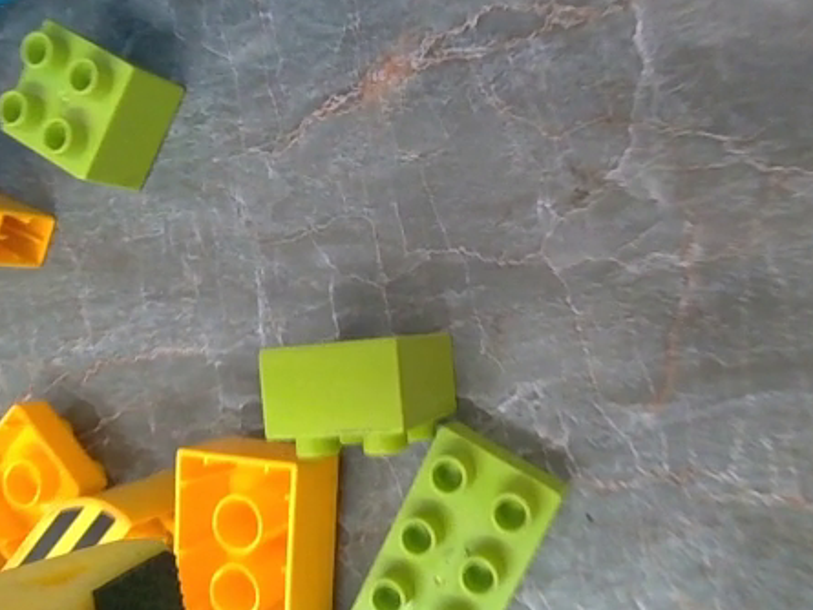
1. How much reach is still needed along the approach axis to get level with the small green block located at column 470, row 528 in centimeters?
5.3 cm
2. Tell me how far the end effector's fingertips are from the slim orange brick located at column 254, row 506. Use centimeters.
8.9 cm
3. The small green block located at column 470, row 528 sideways from the fingers: how far in centimeters?
left by 0.9 cm
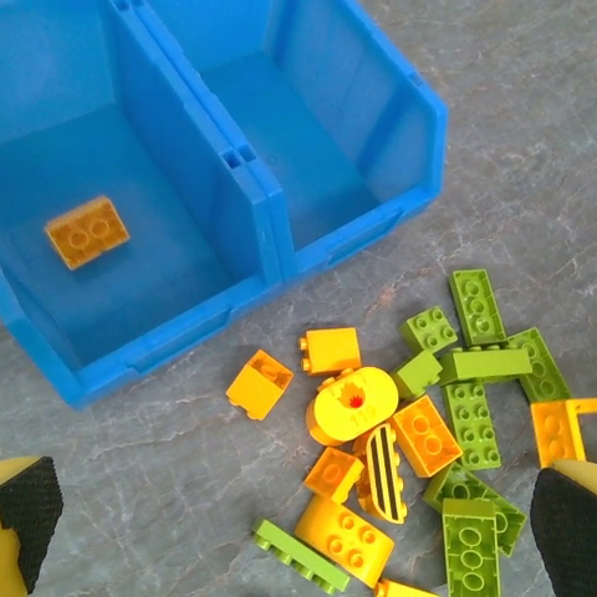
4. How much reach is still needed along the approach axis to get level with the square green brick located at column 427, row 330 in centimeters?
26.4 cm
5. Tell me how far the end effector's fingertips are from the blue bin located at column 327, row 143. Use centimeters.
39.4 cm
6. The square green brick located at column 427, row 330 sideways from the fingers: how far in centimeters?
right by 10.1 cm
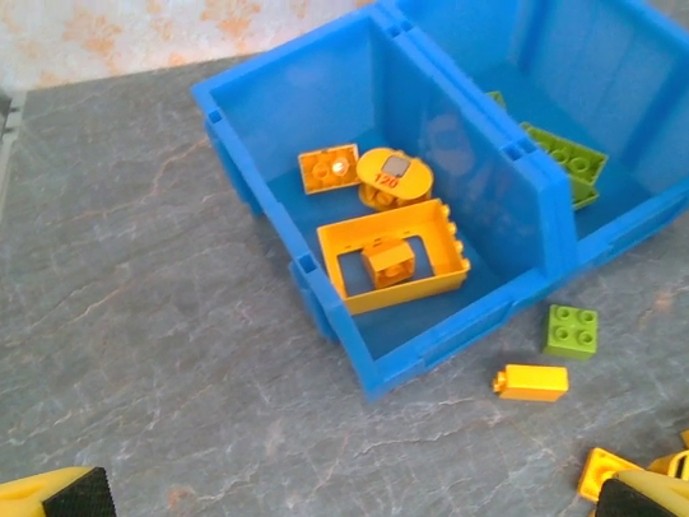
7. How much reach is still needed along the approach axis to get level with the small green square brick located at column 573, row 325 in centimeters?
24.4 cm
8. Tell me how far the end effector's fingertips are from the blue bin located at column 397, row 75. Use centimeters.
34.9 cm
9. The small green square brick located at column 573, row 325 sideways from the fingers: how far in centimeters?
right by 15.4 cm
